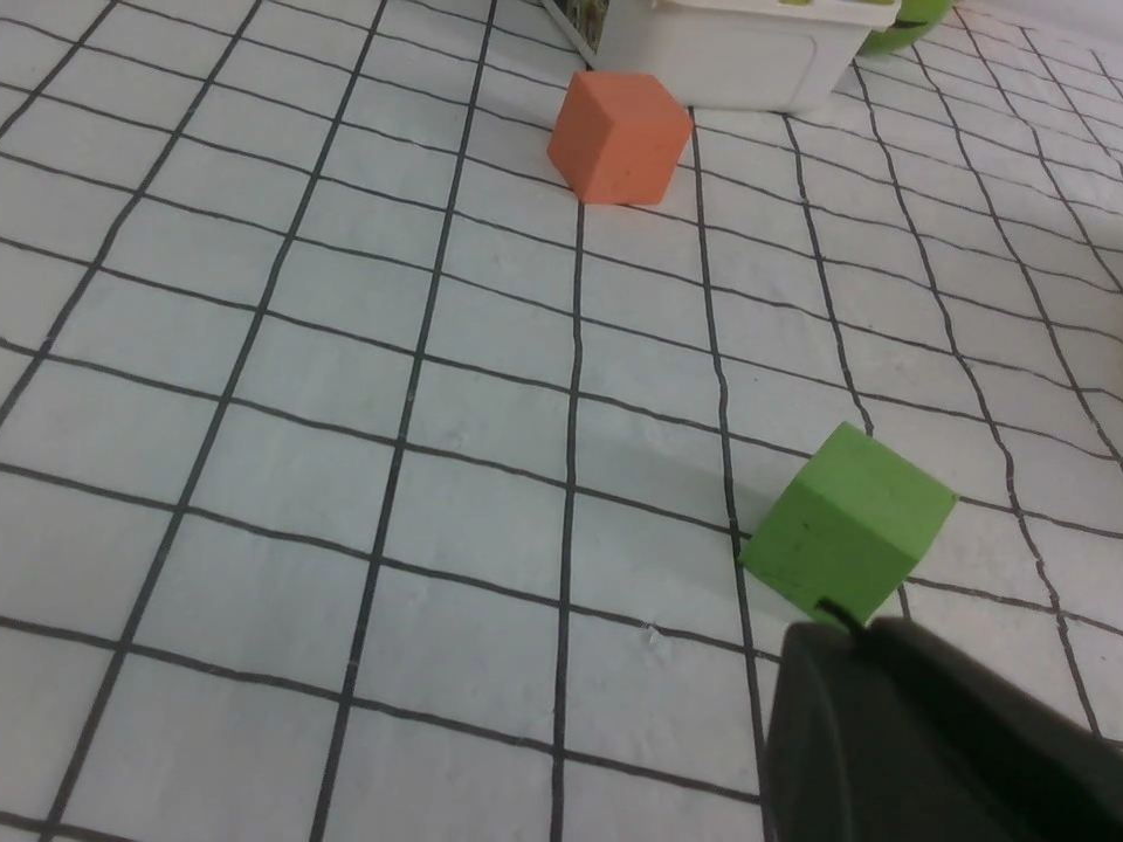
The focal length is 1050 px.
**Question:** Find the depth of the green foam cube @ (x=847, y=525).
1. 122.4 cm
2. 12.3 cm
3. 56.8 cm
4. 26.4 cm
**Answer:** 4.

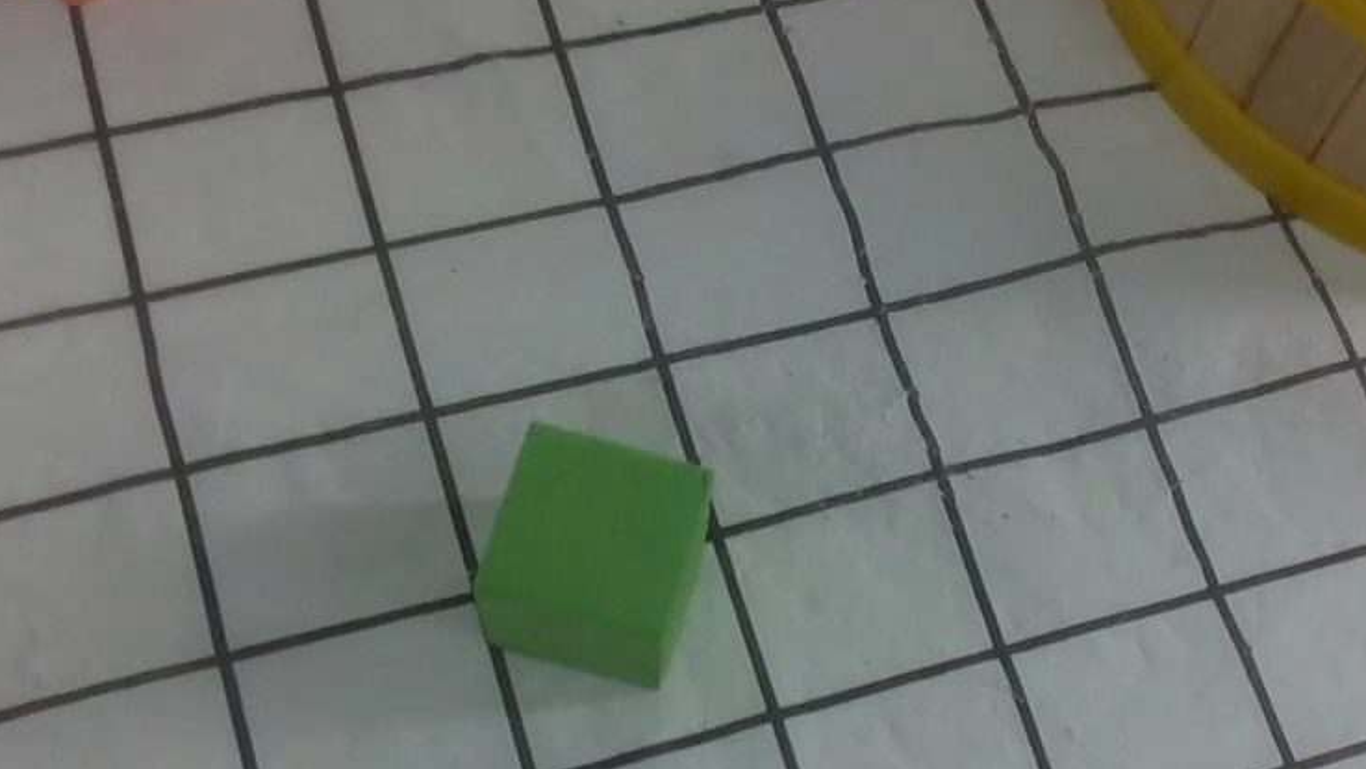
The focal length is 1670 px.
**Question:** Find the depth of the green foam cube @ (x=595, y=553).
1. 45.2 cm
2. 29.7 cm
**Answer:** 2.

